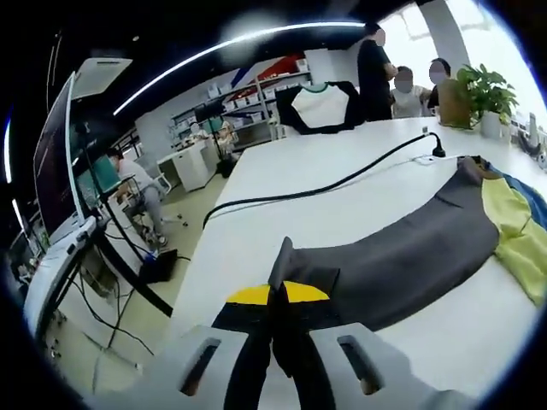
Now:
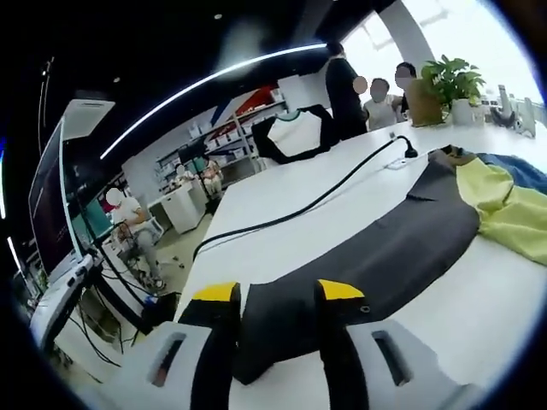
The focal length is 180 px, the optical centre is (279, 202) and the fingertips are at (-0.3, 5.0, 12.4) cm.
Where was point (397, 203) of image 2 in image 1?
[425, 201]
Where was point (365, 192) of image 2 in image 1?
[393, 182]
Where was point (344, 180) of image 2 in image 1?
[373, 165]
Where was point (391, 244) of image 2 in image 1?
[416, 243]
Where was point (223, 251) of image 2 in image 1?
[236, 220]
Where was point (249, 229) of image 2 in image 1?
[266, 199]
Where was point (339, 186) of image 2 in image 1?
[367, 170]
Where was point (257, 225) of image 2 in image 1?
[274, 197]
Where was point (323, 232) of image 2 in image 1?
[347, 216]
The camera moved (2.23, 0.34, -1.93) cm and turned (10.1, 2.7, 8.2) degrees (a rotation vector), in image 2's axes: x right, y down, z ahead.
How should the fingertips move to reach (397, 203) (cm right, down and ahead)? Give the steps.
In image 1: (425, 201)
Lens distortion: too large to triangulate
Depth ≈ 21.9 cm
Right of the camera ≈ 17.0 cm
Down from the camera ≈ 0.1 cm
Offset = (right, down, depth) - fingertips = (17.0, 0.1, 21.9) - (-0.3, 5.0, 12.4) = (17.3, -4.9, 9.5) cm
Between the fingers? no
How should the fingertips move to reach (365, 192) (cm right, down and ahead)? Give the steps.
In image 1: (393, 182)
Lens distortion: too large to triangulate
Depth ≈ 28.9 cm
Right of the camera ≈ 15.0 cm
Down from the camera ≈ -1.8 cm
Offset = (right, down, depth) - fingertips = (15.0, -1.8, 28.9) - (-0.3, 5.0, 12.4) = (15.3, -6.8, 16.5) cm
Between the fingers? no
